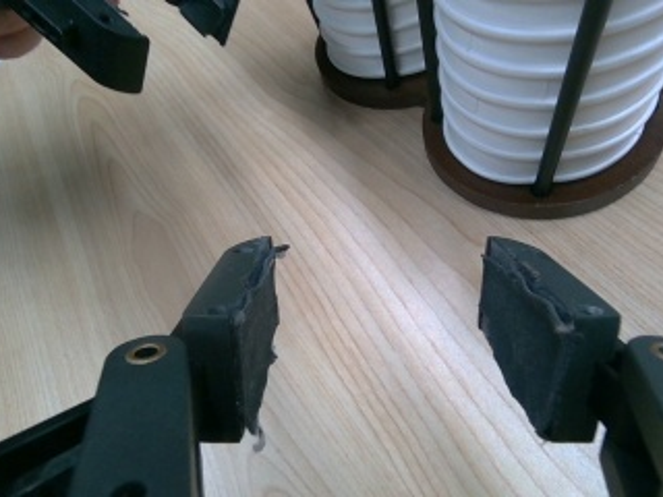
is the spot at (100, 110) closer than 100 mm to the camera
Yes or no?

no

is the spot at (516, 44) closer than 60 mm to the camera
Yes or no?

no

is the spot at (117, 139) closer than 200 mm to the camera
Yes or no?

no

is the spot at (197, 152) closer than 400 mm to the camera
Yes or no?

yes

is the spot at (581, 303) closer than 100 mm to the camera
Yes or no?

yes

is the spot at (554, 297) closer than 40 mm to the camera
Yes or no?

no

